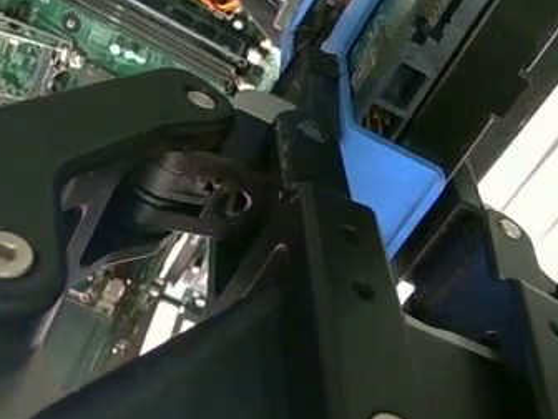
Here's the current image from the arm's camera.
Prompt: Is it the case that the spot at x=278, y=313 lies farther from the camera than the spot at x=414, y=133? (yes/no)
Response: no

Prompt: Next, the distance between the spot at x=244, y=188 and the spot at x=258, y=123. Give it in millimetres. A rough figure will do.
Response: approximately 15 mm

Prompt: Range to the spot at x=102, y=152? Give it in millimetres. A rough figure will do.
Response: approximately 89 mm

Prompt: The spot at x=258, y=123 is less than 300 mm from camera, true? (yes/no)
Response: yes

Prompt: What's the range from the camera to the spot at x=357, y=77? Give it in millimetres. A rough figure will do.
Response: approximately 143 mm

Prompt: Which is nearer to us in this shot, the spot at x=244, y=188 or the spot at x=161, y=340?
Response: the spot at x=244, y=188

